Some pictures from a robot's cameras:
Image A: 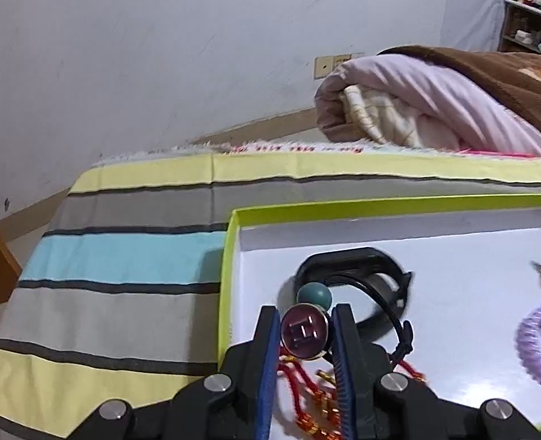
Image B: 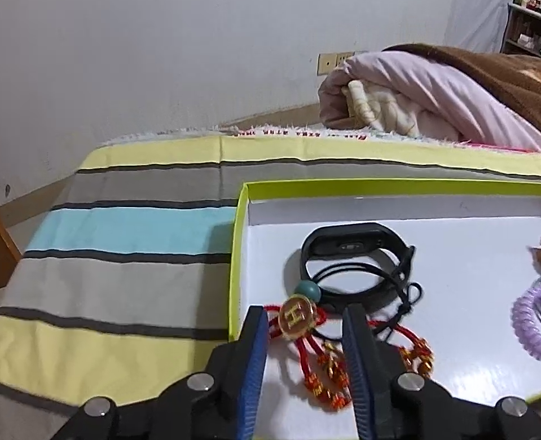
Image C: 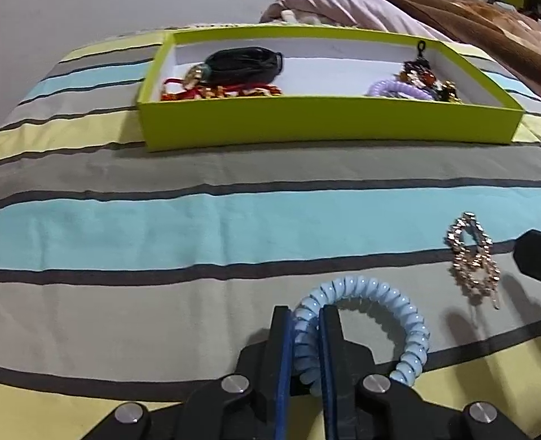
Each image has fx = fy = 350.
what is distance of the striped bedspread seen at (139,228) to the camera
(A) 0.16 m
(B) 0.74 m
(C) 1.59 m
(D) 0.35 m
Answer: (A) 0.16 m
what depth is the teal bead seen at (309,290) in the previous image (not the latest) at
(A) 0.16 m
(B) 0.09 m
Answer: (A) 0.16 m
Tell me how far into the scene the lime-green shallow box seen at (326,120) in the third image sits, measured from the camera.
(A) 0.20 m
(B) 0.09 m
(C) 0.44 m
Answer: (A) 0.20 m
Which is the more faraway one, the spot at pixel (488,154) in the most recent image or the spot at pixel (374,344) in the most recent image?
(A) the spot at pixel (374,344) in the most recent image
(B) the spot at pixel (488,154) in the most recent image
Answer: (B) the spot at pixel (488,154) in the most recent image
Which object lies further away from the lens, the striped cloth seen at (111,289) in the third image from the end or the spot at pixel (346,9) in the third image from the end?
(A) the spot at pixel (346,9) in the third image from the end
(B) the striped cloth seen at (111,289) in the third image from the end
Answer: (A) the spot at pixel (346,9) in the third image from the end
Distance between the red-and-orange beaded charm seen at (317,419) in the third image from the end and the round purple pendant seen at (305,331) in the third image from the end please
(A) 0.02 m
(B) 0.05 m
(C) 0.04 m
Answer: (B) 0.05 m
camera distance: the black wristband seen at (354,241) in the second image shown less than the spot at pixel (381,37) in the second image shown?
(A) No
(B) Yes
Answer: (B) Yes
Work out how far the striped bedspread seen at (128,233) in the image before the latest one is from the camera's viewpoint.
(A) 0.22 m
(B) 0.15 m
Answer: (A) 0.22 m
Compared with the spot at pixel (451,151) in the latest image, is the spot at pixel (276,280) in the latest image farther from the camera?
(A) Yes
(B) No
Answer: (B) No
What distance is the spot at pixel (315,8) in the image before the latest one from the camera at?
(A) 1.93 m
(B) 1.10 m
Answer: (B) 1.10 m
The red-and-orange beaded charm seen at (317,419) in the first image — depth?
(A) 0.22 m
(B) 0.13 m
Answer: (B) 0.13 m
